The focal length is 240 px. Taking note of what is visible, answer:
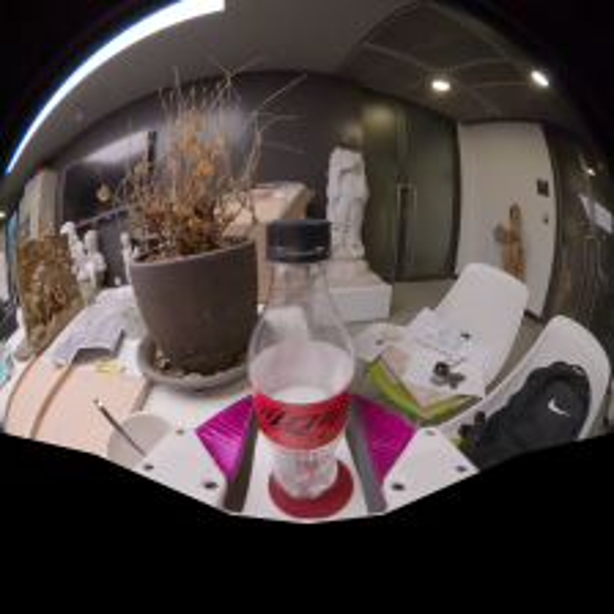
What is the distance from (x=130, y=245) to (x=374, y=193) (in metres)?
2.772

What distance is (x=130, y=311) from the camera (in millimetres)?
464

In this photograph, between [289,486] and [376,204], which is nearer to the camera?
[289,486]

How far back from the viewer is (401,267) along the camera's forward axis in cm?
306.8

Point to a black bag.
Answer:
[535, 412]

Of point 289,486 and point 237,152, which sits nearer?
point 289,486

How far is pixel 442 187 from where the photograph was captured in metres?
2.716

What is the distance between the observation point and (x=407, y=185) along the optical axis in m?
2.597

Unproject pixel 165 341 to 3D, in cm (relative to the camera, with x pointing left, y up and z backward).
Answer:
(21.4, -5.3, -31.1)

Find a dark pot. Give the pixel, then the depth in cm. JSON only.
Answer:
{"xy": [193, 302], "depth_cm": 29.0}

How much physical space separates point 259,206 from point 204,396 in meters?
0.474

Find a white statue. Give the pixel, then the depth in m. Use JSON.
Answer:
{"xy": [346, 198], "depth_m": 1.870}

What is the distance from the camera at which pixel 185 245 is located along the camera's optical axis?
1.029 ft

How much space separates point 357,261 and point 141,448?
207.0 centimetres

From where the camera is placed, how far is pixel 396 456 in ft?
0.255

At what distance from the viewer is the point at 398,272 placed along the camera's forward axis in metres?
3.103

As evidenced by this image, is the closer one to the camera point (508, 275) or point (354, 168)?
point (508, 275)

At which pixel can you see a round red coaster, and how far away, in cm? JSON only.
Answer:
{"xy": [308, 508], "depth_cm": 17.1}

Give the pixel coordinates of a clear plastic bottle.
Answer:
(302, 357)

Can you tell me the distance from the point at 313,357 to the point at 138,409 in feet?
1.080

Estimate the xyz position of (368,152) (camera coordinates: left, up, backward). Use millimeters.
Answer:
(-719, 1838, -2370)

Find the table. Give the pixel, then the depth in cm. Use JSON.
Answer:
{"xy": [195, 409], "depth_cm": 29.5}

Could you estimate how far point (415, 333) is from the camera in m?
0.981
